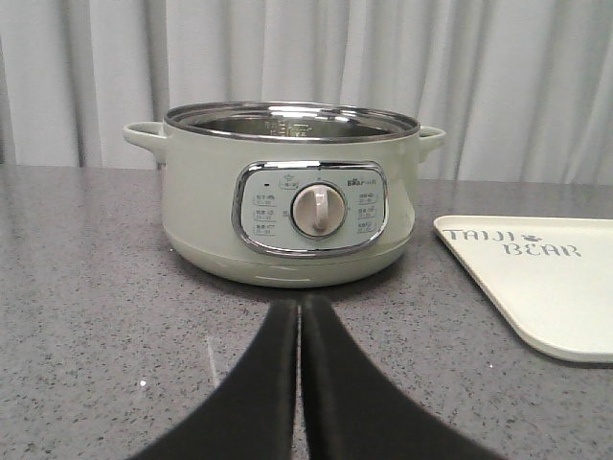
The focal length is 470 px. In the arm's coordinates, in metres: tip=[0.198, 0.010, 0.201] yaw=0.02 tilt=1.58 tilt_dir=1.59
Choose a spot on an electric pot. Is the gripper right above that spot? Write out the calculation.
Electric pot: at (196, 206)
Going straight down, the gripper lands: below the picture
Gap right in the picture ≈ -0.072 m
Gap up in the picture ≈ 0.255 m
Picture right, in the arm's axes = (cos(yaw), sin(yaw)) = (cos(0.02), sin(0.02)) = (1.000, 0.020)
Picture up, in the arm's axes = (-sin(yaw), cos(yaw)) = (-0.020, 1.000)
Move = gap right × picture right + gap up × picture up = -0.072 × (1.000, 0.020) + 0.255 × (-0.020, 1.000) = (-0.077, 0.254) m
New position = tip + move = (0.198, 0.010) + (-0.077, 0.254) = (0.121, 0.264) m
Length of the move = √((-0.077)² + 0.254²) = 0.265 m
Lined up (within 0.02 m)? 0.265 ≥ 0.02, so no
